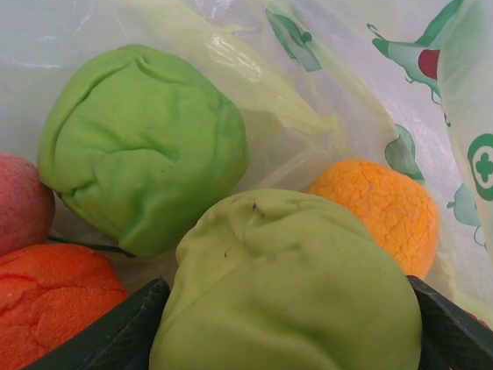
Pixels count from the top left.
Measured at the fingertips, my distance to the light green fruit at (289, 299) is 2.9 cm.
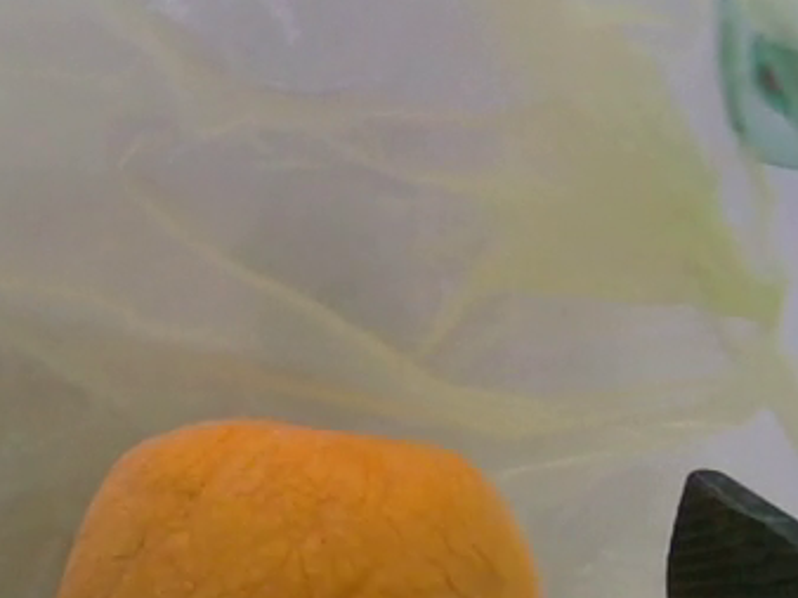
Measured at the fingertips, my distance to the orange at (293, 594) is 3.8 cm.
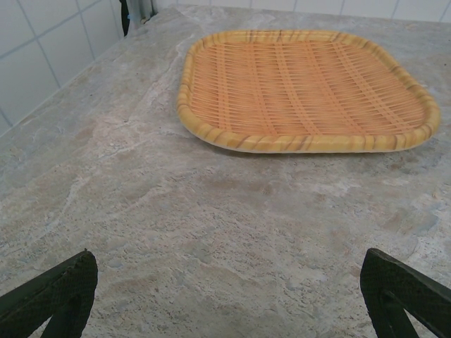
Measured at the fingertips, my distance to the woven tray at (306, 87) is 21.2 cm.
